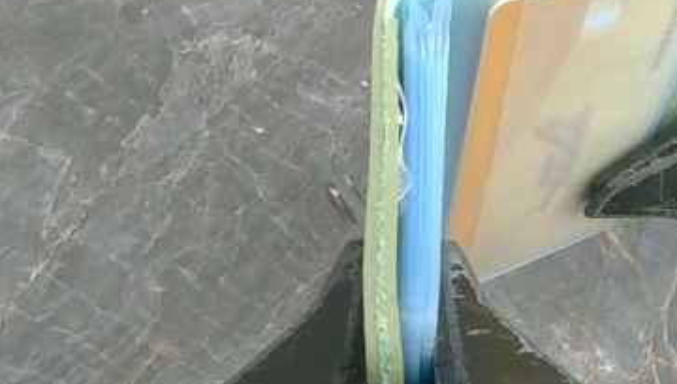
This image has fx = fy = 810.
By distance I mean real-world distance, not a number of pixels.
From the spot at [546, 49] to the spot at [78, 347] it is 19 cm.
Depth-wise, the spot at [499, 123] exceeds the spot at [392, 209] by 6 cm.
Measured point to point, the spot at [499, 123] and the spot at [410, 66] are 5 cm apart.
The spot at [410, 66] sits 12 cm from the camera.
The real-world distance between the spot at [392, 209] and the spot at [160, 264] is approximately 22 cm.
The estimated depth of the spot at [160, 264] from the camera is 30 cm.
From the viewpoint of this photo, the spot at [78, 347] is 28 cm away.
Along the camera's viewing axis, the spot at [546, 49] is 15 cm out.
